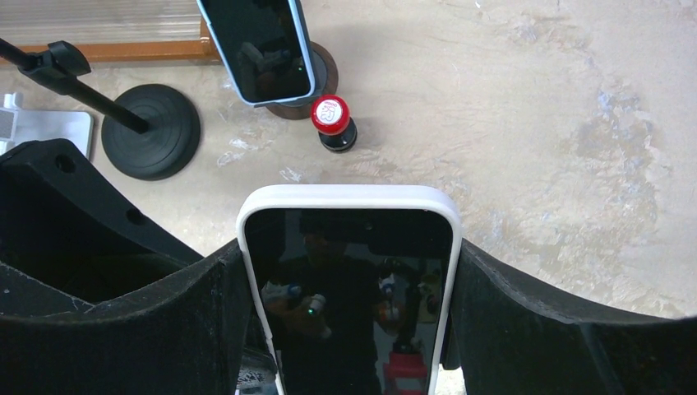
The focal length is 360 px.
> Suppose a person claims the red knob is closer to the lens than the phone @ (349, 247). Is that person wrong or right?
wrong
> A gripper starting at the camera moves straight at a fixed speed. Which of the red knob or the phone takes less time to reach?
the phone
